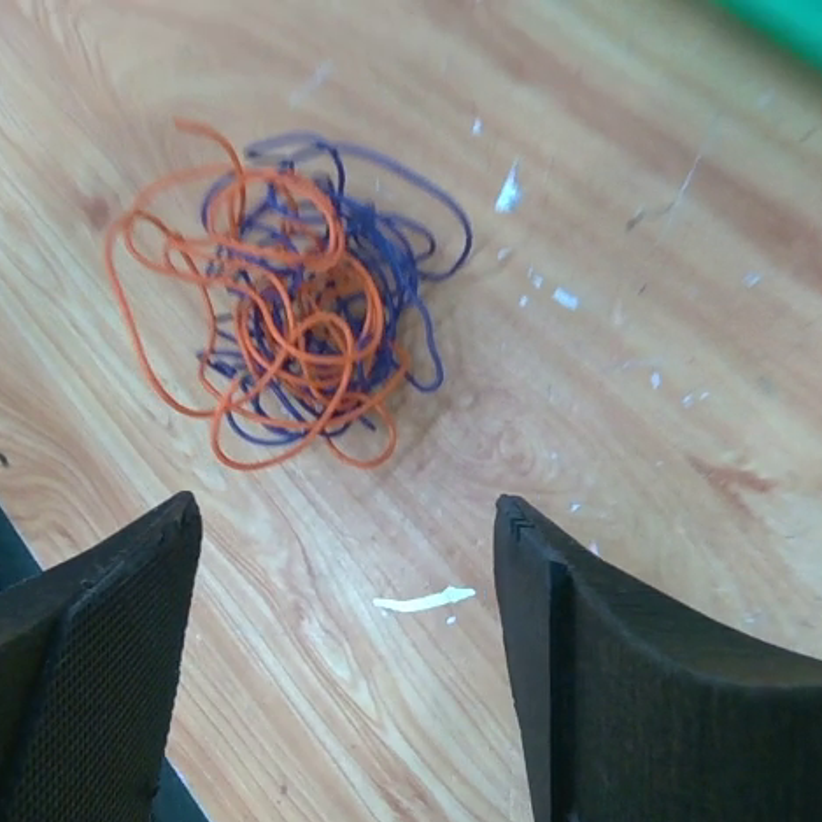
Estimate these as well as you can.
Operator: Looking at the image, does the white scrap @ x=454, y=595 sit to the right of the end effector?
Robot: yes
